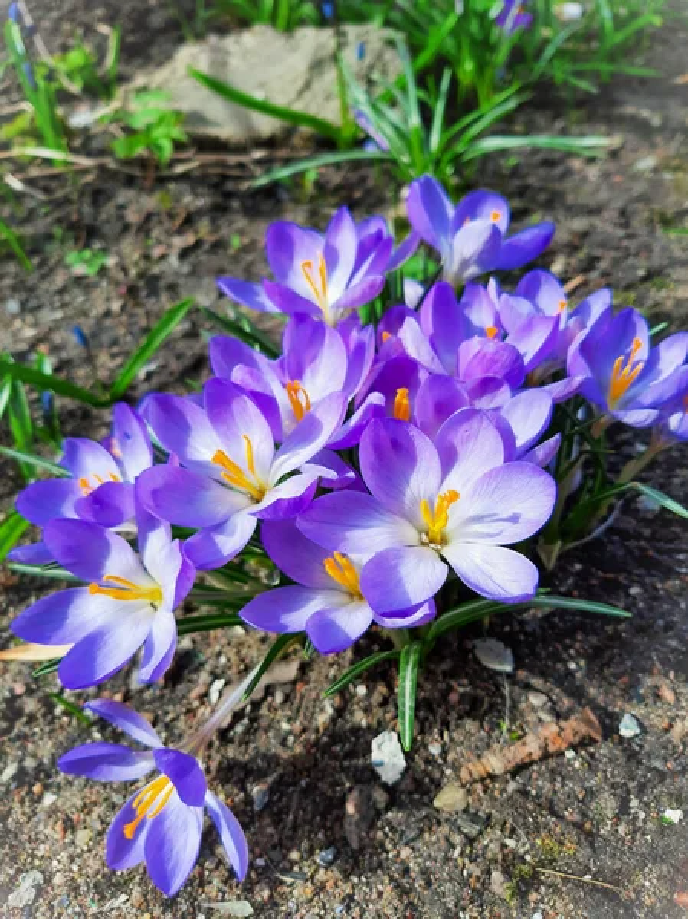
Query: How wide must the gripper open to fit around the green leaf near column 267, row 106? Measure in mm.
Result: 7 mm
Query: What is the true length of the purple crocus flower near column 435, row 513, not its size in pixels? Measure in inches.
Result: 2.8 in
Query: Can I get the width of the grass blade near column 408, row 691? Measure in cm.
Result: 0.5 cm
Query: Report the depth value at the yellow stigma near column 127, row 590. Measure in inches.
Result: 13.5 in
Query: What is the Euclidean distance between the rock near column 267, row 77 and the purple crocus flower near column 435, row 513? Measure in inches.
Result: 18.7 in
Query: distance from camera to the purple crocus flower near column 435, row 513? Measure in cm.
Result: 33.2 cm
